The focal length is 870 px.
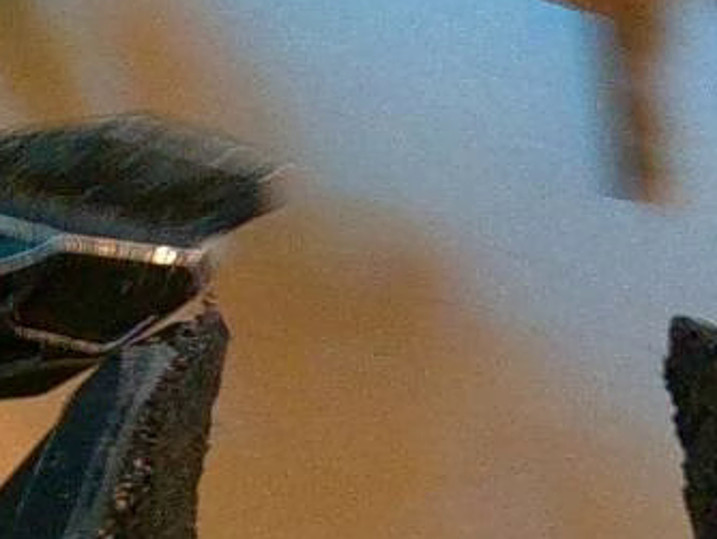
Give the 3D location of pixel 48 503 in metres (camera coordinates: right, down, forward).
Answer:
(-0.027, 0.020, 0.076)

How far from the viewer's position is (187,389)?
94 mm

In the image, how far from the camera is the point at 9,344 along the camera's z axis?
0.358ft

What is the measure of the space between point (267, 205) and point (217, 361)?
20mm

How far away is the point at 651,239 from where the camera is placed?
0.173 m

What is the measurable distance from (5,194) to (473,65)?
10.5cm

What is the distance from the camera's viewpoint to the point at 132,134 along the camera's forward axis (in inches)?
4.50

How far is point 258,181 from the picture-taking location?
0.349ft

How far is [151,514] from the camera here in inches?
3.28

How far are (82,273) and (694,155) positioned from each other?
11.0 cm

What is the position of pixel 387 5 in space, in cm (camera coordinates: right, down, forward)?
(0.6, -5.7, 18.5)

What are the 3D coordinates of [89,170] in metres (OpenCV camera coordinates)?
(-0.034, -0.012, 0.108)

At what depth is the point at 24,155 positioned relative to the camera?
0.366 feet

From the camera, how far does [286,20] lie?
208 mm

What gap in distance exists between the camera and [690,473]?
0.106 metres

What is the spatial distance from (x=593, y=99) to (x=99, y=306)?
103mm
